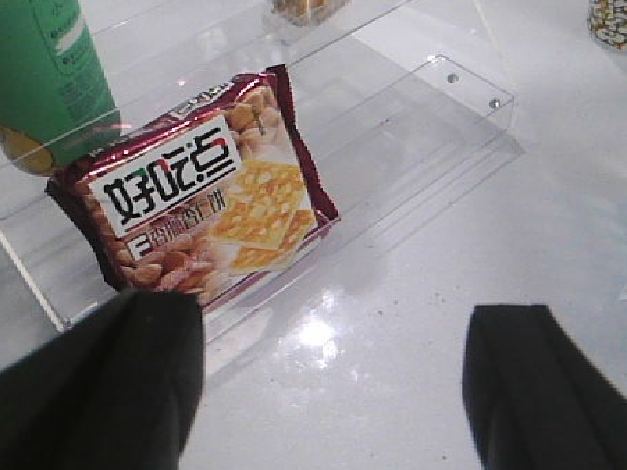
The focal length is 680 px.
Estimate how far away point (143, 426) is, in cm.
8.0
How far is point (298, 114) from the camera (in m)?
0.56
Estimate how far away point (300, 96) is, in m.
0.58
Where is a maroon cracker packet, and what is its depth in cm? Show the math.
Location: (205, 202)
Opposite edges: (97, 260), (305, 147)
Size in the image = √((305 - 97)² + (260 - 147)²) = 237 px
Actual size ≈ 13.7 cm
Depth = focal length · actual size / size in the image = 680 · 13.7 / 237 = 39.3 cm
